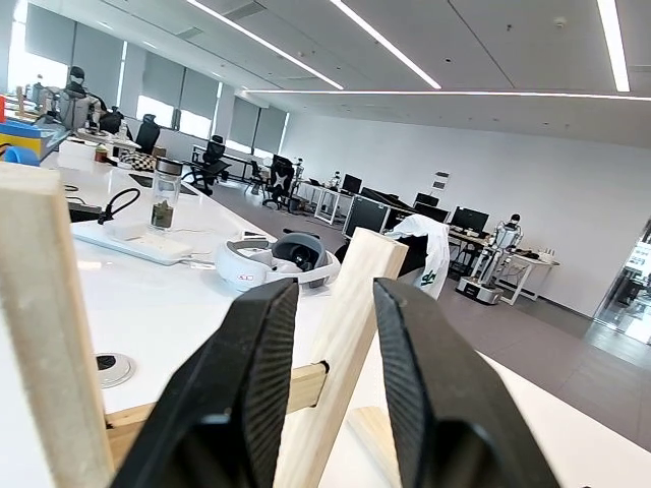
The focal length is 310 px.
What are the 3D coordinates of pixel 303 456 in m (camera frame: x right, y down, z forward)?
(-0.018, 0.122, 0.199)

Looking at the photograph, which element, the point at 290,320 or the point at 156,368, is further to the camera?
the point at 156,368

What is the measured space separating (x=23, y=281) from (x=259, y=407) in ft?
0.26

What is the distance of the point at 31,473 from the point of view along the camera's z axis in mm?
217

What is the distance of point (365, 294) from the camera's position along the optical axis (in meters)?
0.19

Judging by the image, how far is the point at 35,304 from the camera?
8.8 centimetres

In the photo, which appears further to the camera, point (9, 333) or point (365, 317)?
point (365, 317)

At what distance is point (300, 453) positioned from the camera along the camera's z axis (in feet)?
0.66

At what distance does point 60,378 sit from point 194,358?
6.7 cm

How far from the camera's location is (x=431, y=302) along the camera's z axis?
0.08 metres

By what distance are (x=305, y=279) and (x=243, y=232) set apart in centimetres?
46.8

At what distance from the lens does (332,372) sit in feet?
0.64

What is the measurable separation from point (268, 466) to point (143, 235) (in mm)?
754

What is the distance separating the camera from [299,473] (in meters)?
0.20

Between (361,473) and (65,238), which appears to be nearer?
(65,238)

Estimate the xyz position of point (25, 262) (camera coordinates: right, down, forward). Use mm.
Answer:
(-84, -1, 84)

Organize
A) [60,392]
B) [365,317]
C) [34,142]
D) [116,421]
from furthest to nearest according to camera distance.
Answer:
[34,142] → [365,317] → [116,421] → [60,392]

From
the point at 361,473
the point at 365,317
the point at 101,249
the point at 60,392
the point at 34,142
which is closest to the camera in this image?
the point at 60,392

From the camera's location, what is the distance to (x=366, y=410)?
0.38 m

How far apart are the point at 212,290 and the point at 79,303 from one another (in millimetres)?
517

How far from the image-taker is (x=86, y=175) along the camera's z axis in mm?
1244

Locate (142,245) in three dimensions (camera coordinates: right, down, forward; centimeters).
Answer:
(-39.3, -4.4, 64.1)

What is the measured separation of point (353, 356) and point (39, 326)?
0.15m
